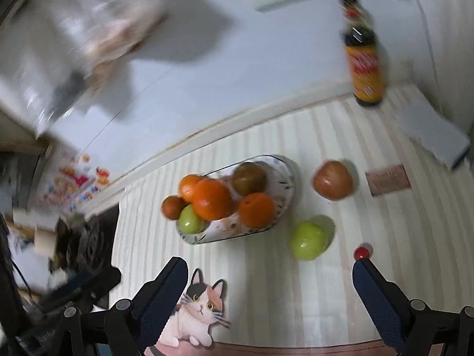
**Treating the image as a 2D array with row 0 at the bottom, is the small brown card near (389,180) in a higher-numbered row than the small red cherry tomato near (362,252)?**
Yes.

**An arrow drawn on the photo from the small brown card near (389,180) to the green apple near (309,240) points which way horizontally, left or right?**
Left.

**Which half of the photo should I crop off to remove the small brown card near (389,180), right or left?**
Right.

